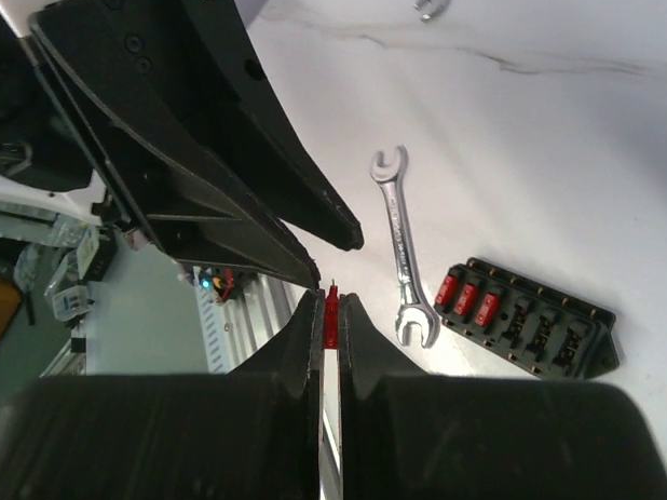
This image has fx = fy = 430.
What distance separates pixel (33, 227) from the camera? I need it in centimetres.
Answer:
Roughly 464.1cm.
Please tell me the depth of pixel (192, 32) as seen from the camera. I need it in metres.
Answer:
Roughly 0.154m from the viewpoint.
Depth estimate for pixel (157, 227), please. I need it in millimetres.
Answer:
184mm from the camera.
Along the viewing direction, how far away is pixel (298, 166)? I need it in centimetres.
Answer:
Close to 16.1cm.
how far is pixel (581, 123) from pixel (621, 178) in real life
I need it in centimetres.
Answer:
Looks like 4.6cm.
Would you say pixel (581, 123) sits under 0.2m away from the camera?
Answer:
no
